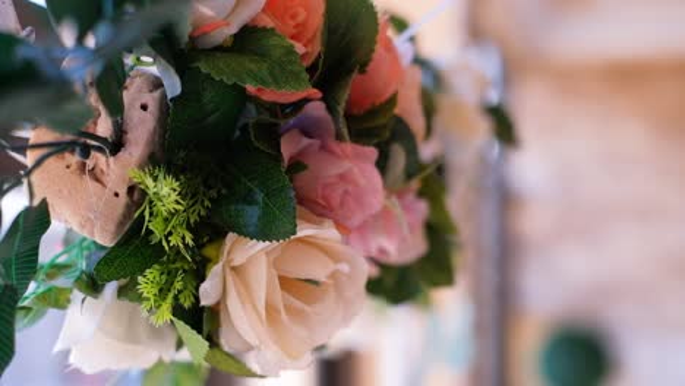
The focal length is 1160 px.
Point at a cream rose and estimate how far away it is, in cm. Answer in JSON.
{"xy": [284, 294], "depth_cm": 54.9}
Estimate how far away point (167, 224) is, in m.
0.516
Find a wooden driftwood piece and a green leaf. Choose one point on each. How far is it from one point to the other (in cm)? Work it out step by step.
Wooden driftwood piece: pixel (104, 176), depth ≈ 51.2 cm
Green leaf: pixel (256, 62), depth ≈ 50.5 cm
Difference across the image ≈ 8.4 cm
Depth difference = 51.2 - 50.5 = 0.7 cm
Total distance = √(difference across the image² + depth difference²) = √(8.4² + 0.7²) = 8.4 cm
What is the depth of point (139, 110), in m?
0.513
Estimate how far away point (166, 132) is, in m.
0.519
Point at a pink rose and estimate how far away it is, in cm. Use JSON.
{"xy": [332, 170], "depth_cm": 56.6}
